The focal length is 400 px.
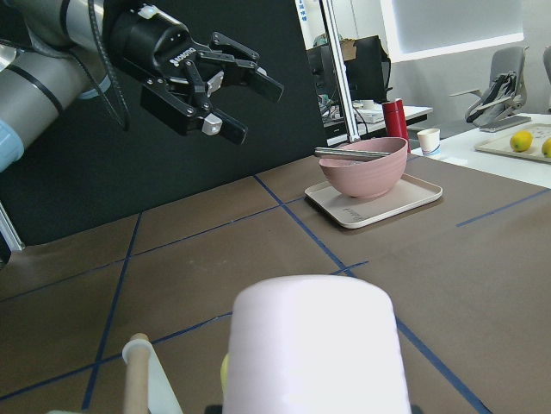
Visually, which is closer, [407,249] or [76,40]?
[76,40]

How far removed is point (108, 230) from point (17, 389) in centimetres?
68.8

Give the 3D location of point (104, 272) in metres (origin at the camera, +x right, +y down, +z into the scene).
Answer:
(-0.392, 0.151, 0.907)

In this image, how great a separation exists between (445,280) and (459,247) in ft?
0.305

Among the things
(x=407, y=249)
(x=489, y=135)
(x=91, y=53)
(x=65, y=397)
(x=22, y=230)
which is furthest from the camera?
(x=489, y=135)

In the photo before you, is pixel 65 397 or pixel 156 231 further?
pixel 156 231

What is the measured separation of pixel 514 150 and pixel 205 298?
3.409 feet

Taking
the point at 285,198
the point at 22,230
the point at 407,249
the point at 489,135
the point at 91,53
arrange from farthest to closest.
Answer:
the point at 489,135 > the point at 22,230 > the point at 285,198 > the point at 407,249 > the point at 91,53

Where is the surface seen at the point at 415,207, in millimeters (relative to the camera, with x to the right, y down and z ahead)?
(271, 3, 778)

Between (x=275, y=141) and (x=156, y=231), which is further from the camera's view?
(x=275, y=141)

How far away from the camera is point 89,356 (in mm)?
603

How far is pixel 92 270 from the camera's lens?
0.940 m

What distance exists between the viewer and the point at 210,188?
135.3 cm

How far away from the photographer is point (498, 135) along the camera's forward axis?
1371 mm

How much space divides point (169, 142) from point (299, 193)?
19.31 inches

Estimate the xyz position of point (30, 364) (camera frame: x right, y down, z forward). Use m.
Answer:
(-0.390, 0.251, 0.628)

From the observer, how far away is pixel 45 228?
1.261 metres

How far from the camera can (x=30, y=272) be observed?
104.5cm

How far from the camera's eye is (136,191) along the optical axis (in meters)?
1.295

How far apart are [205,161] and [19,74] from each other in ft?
2.924

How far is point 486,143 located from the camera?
132.3cm

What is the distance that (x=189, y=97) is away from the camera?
0.376 meters

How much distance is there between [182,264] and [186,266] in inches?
0.68
